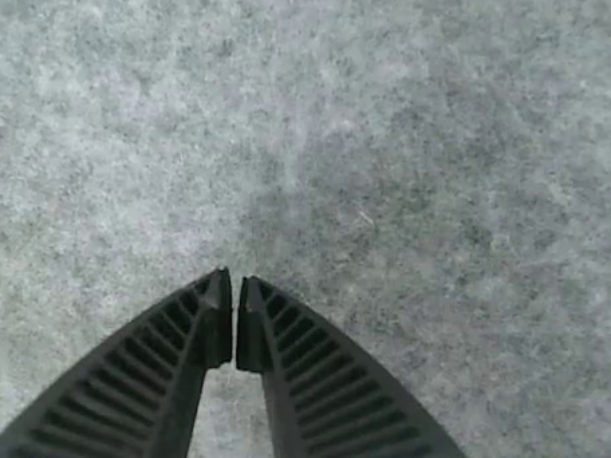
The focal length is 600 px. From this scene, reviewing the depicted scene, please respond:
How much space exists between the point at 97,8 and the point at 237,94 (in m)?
0.05

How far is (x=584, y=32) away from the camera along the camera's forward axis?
6.01 inches

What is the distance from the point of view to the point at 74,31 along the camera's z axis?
15.8 cm

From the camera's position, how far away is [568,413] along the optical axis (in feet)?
0.49

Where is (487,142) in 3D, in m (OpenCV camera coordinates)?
(0.045, -0.022, 0.153)

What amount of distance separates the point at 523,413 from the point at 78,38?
148 mm

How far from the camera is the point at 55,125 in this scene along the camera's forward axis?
15.8 centimetres

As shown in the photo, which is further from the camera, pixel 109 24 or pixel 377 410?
pixel 109 24

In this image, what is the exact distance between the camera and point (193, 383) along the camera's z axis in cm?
11.0

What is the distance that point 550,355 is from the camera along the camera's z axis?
0.15 m

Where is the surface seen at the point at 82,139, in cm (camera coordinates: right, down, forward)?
(-5.9, -2.4, 15.7)

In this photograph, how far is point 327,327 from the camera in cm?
11.2

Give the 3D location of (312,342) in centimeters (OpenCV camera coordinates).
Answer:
(0.1, 2.0, 11.1)

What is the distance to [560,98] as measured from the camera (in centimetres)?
15.2

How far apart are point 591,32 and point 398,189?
6.2cm

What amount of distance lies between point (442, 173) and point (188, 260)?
0.224 ft

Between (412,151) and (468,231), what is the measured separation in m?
0.02

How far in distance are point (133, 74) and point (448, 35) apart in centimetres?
8.3

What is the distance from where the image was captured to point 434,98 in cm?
15.3

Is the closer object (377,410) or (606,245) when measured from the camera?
(377,410)

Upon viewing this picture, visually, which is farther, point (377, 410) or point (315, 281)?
point (315, 281)
